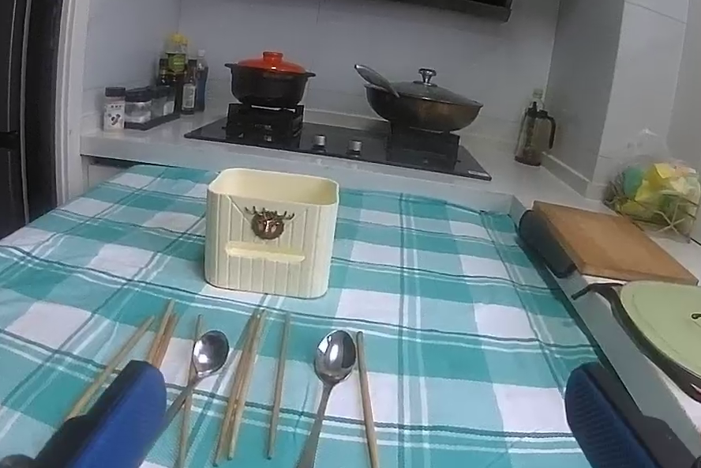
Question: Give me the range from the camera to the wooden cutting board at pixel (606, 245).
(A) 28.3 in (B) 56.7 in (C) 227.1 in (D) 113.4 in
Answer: (A) 28.3 in

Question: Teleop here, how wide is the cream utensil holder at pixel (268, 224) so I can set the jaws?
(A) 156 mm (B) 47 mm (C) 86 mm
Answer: (A) 156 mm

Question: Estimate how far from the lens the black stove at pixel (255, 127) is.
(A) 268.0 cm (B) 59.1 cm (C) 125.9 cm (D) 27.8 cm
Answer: (C) 125.9 cm

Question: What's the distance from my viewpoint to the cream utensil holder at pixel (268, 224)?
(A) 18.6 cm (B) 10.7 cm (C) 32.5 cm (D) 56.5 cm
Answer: (D) 56.5 cm

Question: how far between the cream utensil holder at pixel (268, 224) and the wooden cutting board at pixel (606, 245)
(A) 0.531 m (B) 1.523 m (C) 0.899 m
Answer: (A) 0.531 m

